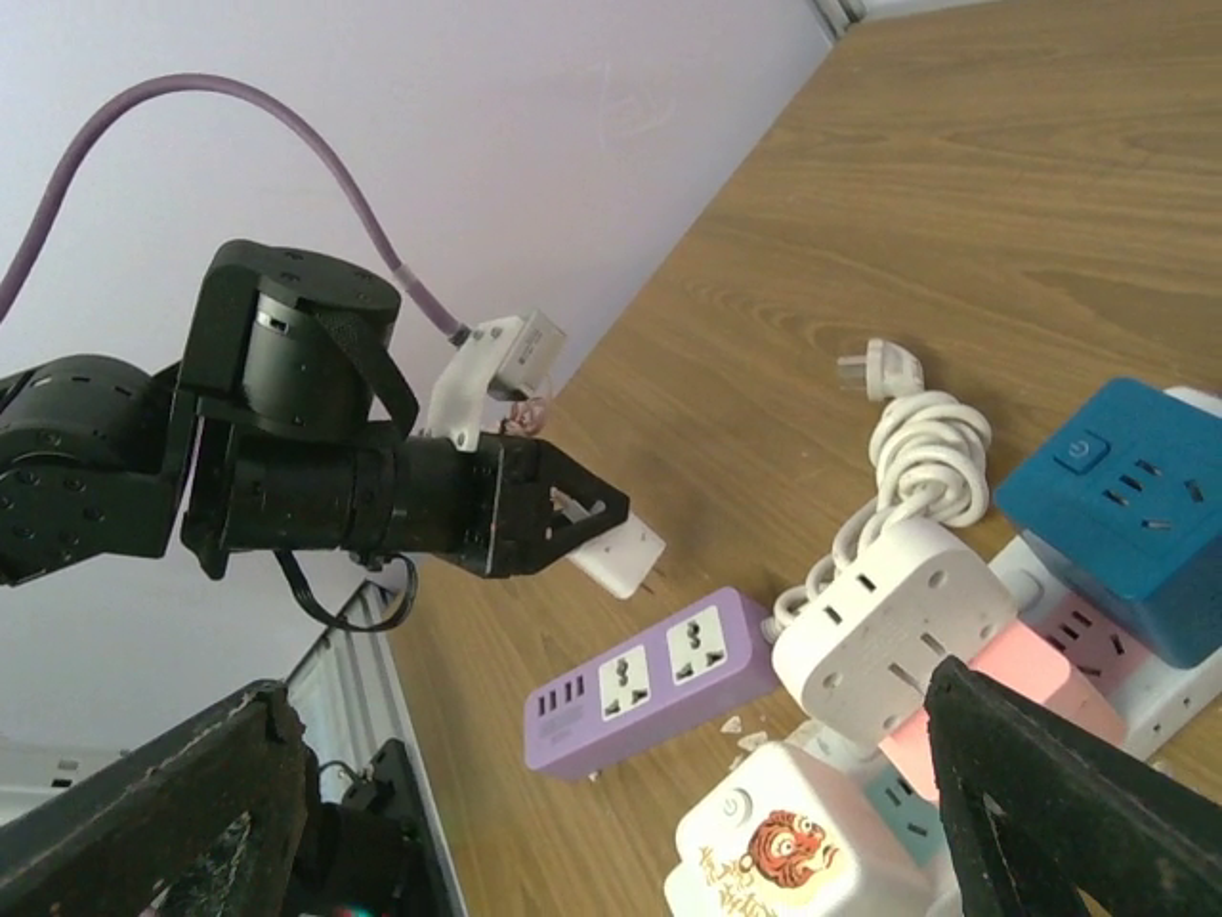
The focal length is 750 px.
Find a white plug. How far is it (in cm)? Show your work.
Position in the image: (884, 371)
Endpoints: (838, 377), (917, 361)
Span in the image = √((917 − 838)² + (377 − 361)²) = 81 px
Physical span ≈ 4.5 cm
Distance from the camera = focal length × physical span ÷ span in the image = 750 × 4.5 ÷ 81 = 41.7 cm
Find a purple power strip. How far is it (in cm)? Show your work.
Position in the image: (697, 663)
Endpoints: (625, 642), (669, 735)
Span in the image = √((669 − 625)² + (735 − 642)²) = 103 px
Physical span ≈ 5.5 cm
Distance from the camera = focal length × physical span ÷ span in the image = 750 × 5.5 ÷ 103 = 40.0 cm
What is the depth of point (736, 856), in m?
0.248
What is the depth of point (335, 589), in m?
0.748
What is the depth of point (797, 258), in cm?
55.0
